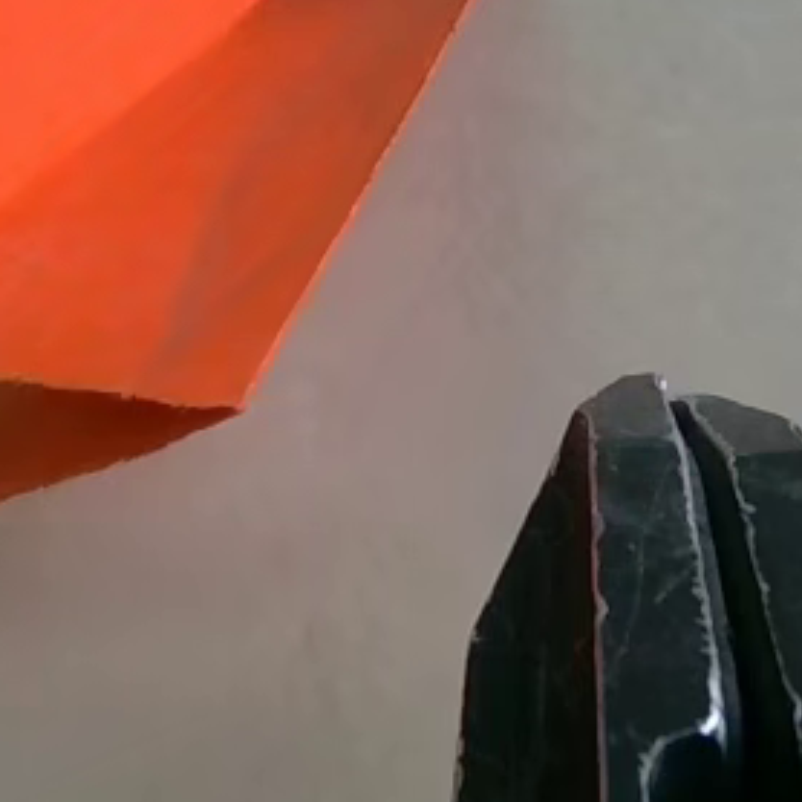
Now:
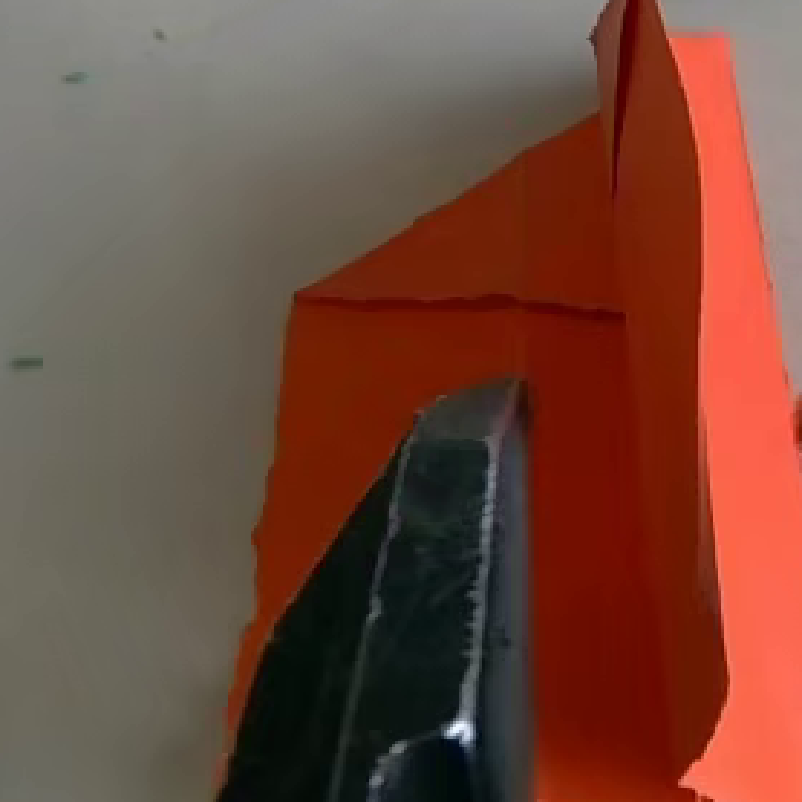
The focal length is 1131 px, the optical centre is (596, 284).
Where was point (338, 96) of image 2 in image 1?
hidden
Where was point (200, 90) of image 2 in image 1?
out of view
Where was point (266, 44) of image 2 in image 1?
hidden
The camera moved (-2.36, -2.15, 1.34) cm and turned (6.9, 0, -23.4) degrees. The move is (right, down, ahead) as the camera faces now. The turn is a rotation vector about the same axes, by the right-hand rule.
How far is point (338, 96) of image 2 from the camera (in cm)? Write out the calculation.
Match in image 1: hidden, so can't triangulate
Depth ≈ 19.9 cm
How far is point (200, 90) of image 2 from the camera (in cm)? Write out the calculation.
Match in image 1: out of view, so can't triangulate
Depth ≈ 19.5 cm
